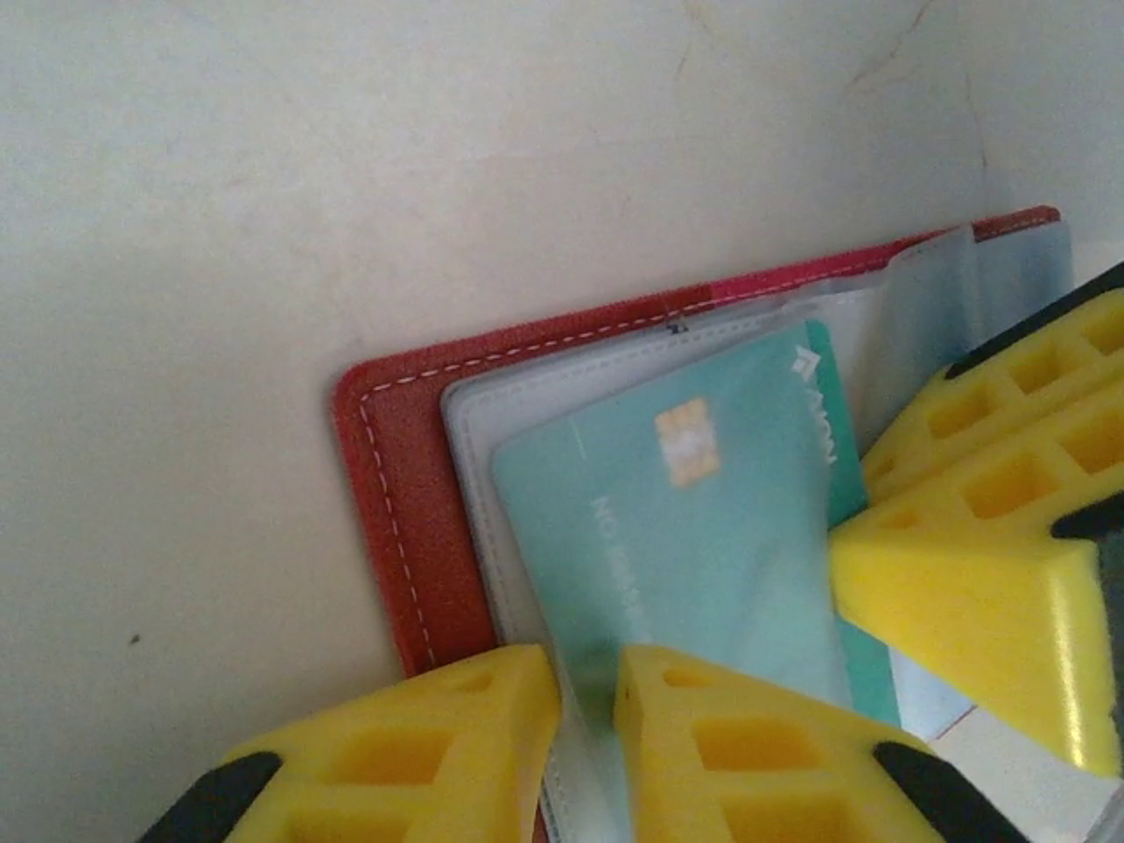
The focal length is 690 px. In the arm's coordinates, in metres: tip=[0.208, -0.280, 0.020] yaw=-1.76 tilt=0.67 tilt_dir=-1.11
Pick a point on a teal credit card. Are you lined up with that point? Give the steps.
Teal credit card: at (673, 508)
Going straight down, the gripper lands at: (574, 677)
Offset right in the image ≈ 0.014 m
Offset up in the image ≈ 0.022 m
Image right, in the arm's axes = (cos(yaw), sin(yaw)) = (cos(-1.76), sin(-1.76)) = (-0.188, -0.982)
Image up, in the arm's axes = (-sin(yaw), cos(yaw)) = (0.982, -0.188)
Move = offset right * image right + offset up * image up = 0.014 * (-0.188, -0.982) + 0.022 * (0.982, -0.188) = (0.019, -0.018) m
New position = tip + move = (0.208, -0.280) + (0.019, -0.018) = (0.227, -0.298) m
Length of the move = sqrt(0.019^2 + (-0.018)^2) = 0.026 m
Lined up (within 0.02 m)? 0.026 >= 0.02, so no
